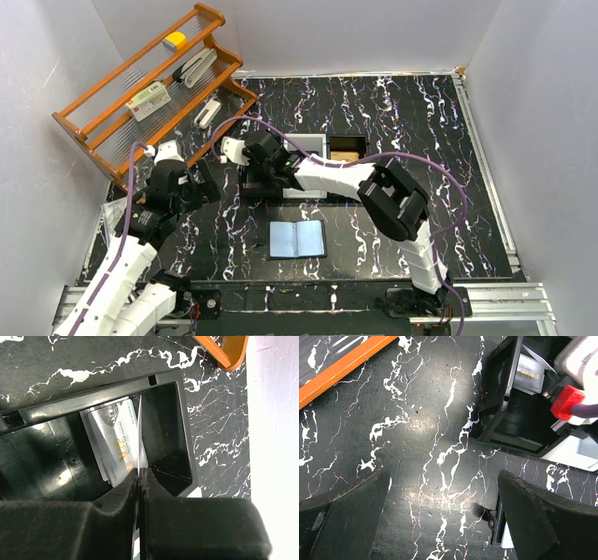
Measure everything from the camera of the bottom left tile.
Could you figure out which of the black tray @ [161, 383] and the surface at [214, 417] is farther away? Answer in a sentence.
The surface at [214, 417] is more distant.
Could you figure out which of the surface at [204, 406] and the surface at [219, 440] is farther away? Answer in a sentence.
The surface at [219, 440] is more distant.
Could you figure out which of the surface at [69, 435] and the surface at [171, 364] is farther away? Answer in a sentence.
The surface at [171, 364] is more distant.
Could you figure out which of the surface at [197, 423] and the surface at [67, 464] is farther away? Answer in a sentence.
The surface at [197, 423] is more distant.
